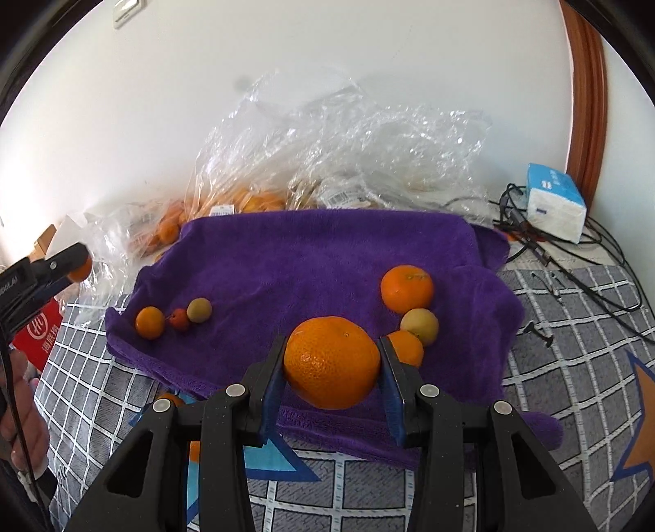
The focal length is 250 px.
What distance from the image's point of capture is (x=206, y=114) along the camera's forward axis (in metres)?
0.31

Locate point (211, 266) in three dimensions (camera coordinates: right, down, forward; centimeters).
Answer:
(-14.5, -1.5, 27.8)

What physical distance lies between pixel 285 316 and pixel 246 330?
36 millimetres

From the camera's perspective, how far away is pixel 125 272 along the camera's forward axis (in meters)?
0.24

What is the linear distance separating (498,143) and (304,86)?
32.2 cm

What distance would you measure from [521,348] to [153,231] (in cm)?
47.0

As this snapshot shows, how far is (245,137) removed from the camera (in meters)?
0.30

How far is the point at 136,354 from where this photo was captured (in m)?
0.16

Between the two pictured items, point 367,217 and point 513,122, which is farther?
point 513,122

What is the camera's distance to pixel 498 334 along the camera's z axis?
13.2cm

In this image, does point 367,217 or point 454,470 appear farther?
point 367,217

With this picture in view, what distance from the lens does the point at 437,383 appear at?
0.15 meters

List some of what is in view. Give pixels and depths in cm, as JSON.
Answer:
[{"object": "mandarin", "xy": [332, 362], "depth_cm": 8.9}]

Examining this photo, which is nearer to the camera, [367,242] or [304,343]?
[304,343]

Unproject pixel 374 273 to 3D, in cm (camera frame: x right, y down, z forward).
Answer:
(3.9, -0.4, 22.9)

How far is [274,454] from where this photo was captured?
13.3cm

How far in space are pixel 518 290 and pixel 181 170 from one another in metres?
0.54

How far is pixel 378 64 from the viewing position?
0.842ft
